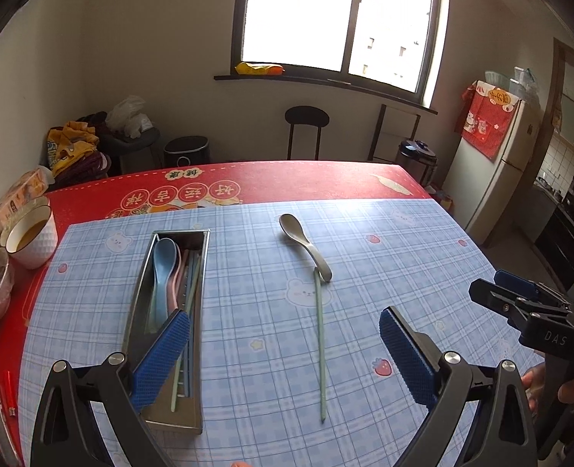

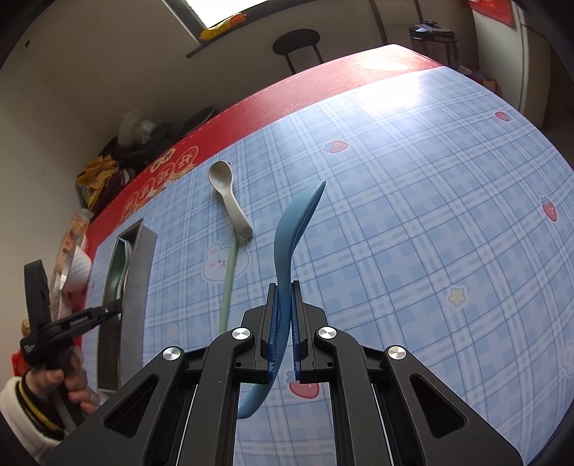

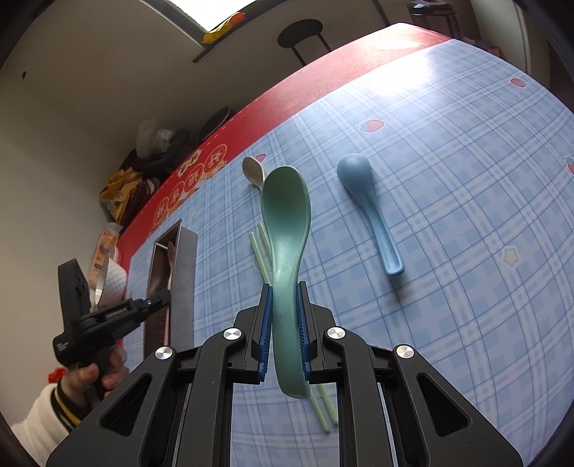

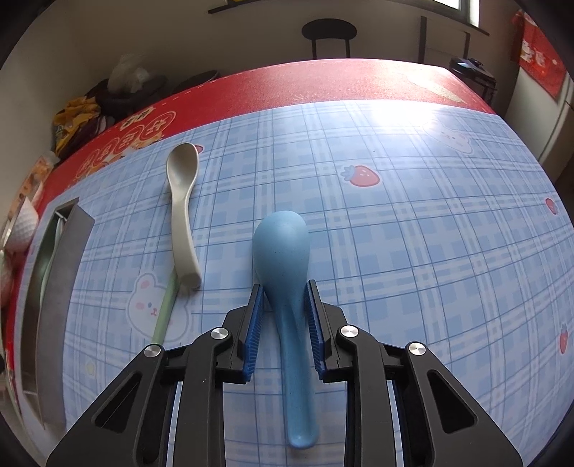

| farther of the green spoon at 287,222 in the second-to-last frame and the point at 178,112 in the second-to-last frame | point at 178,112 in the second-to-last frame |
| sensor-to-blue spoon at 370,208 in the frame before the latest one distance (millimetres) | 183 |
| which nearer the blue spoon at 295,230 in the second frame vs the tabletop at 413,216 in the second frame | blue spoon |
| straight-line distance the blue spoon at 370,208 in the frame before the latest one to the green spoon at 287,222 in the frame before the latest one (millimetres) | 88 |
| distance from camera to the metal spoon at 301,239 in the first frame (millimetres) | 396 |
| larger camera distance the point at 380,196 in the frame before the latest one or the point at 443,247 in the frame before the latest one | point at 380,196 in the frame before the latest one |
